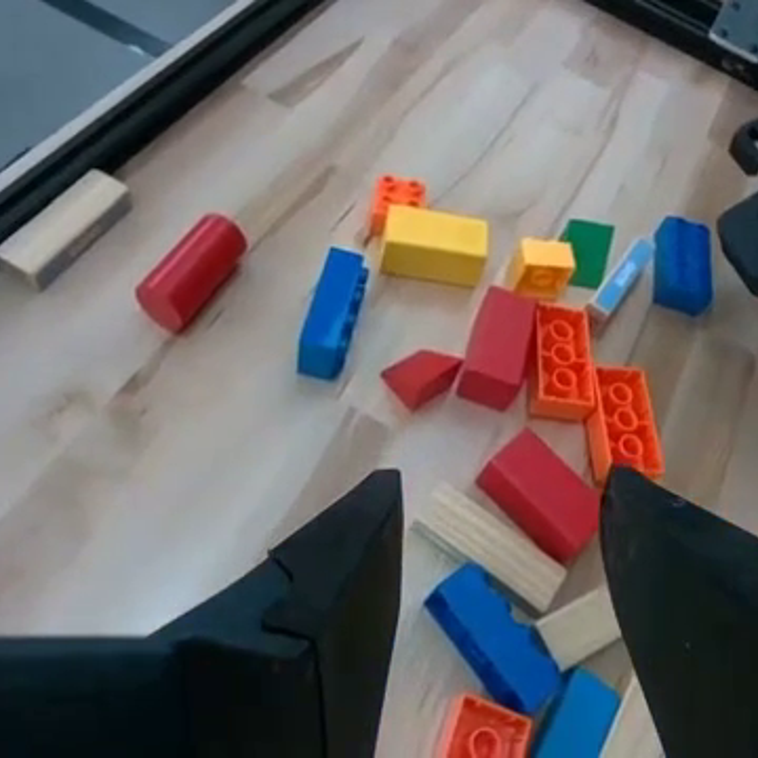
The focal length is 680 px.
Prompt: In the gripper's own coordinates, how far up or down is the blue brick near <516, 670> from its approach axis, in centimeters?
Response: Go 15.6 centimeters down.

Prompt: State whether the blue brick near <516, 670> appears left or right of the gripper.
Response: From what I can see, right.

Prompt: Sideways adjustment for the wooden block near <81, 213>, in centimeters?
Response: Looks like 20.4 centimeters to the left.

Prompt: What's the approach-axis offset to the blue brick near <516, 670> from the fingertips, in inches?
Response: I'd say 5.2 inches.

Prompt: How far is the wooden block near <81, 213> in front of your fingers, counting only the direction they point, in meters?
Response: Approximately 0.280 meters.

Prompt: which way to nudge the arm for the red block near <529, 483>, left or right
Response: I'm going with right.

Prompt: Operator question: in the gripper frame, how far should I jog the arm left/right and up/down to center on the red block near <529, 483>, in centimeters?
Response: Shift 3.5 centimeters to the right and 10.3 centimeters down.

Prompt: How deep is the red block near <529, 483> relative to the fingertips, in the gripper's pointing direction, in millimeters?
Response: I'd say 201 millimeters.

